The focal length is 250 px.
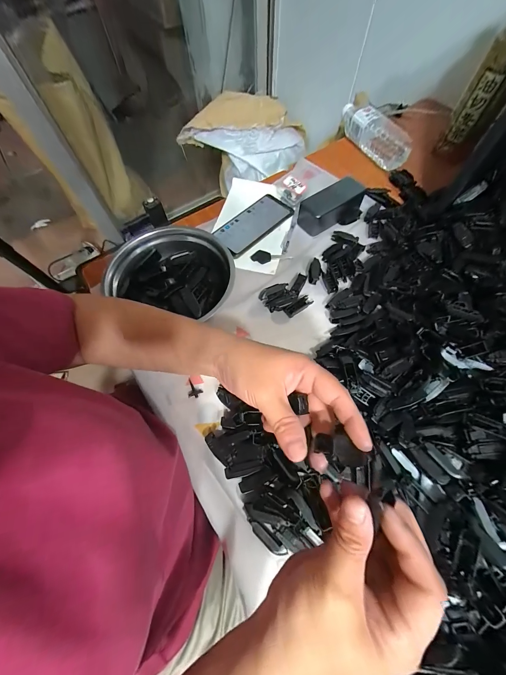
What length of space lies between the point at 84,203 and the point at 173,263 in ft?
3.262

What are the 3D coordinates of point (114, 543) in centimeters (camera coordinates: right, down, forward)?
(-9.6, 14.3, 17.6)

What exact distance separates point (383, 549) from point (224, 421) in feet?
0.727

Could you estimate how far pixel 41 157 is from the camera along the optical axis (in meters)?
0.907

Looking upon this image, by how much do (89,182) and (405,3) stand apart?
1149mm

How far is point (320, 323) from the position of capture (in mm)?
421

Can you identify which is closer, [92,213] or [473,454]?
[473,454]

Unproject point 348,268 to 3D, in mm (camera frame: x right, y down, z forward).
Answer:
(170, -123, 451)

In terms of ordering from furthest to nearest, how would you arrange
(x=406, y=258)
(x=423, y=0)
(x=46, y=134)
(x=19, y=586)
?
(x=46, y=134), (x=423, y=0), (x=406, y=258), (x=19, y=586)

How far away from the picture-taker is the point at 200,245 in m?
0.449

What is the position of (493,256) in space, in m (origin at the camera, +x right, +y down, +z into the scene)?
(0.363, -0.122, 0.381)

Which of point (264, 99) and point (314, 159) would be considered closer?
point (314, 159)

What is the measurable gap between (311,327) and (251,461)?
0.222 metres

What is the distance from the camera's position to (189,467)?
340 mm

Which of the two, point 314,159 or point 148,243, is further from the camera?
point 314,159

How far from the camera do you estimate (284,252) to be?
48.0cm

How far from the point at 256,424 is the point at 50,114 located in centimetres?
116.0

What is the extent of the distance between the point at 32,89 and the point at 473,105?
114.0 cm

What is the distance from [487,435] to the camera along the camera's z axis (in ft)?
0.983

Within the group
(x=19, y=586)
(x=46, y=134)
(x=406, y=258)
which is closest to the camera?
(x=19, y=586)

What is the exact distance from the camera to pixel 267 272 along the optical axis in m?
0.463

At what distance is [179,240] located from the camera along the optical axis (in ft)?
1.472

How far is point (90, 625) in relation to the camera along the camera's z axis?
5.76 inches
